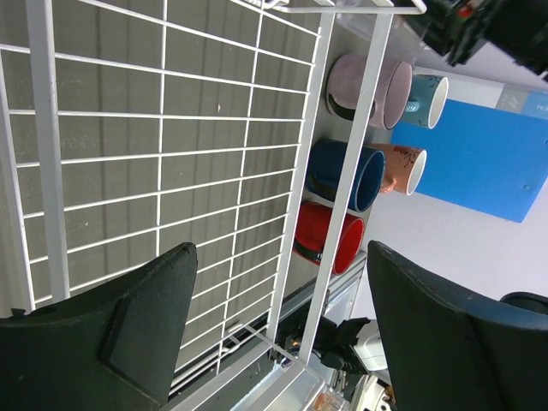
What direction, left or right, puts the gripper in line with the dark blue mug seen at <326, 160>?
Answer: right
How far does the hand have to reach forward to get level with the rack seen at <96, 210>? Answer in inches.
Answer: approximately 2.8 in
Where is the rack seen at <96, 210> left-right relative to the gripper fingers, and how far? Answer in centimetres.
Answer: left: 13.5 cm
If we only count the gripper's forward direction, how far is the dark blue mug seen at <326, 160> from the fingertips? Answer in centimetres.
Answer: approximately 25.5 cm
